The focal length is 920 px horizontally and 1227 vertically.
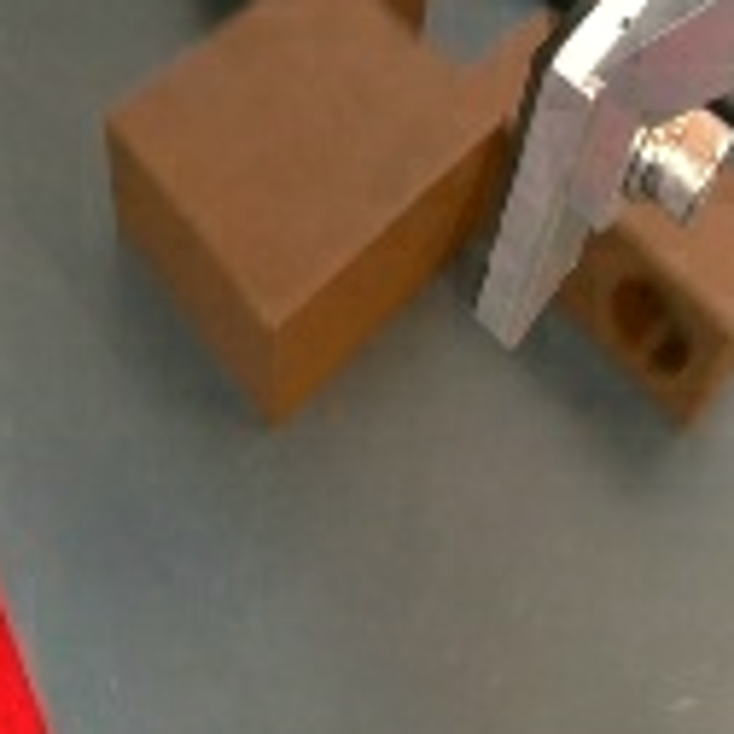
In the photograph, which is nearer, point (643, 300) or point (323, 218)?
point (323, 218)

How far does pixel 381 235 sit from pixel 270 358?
31mm

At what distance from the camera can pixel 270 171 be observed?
0.197 meters

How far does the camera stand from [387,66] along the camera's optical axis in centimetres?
21.6

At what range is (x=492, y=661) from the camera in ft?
0.613

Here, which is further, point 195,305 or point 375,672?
point 195,305

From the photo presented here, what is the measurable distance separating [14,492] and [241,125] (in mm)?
78

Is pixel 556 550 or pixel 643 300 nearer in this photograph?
pixel 556 550

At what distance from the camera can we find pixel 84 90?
0.803 ft

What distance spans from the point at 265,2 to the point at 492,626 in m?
0.122

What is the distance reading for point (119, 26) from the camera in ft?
0.847

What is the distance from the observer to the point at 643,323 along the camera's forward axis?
0.220m

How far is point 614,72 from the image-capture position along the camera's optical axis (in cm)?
11.0

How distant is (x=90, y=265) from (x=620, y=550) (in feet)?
0.427

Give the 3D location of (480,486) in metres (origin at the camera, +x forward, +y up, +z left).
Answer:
(0.204, -0.019, -0.024)

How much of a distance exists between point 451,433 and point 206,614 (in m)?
0.062

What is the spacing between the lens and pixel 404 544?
0.196 m

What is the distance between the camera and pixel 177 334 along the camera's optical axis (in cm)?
21.2

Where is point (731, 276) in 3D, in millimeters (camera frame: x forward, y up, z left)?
(198, 14, -74)

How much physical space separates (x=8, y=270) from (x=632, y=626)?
0.152m

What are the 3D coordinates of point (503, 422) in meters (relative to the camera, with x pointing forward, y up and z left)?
(0.212, -0.009, -0.030)
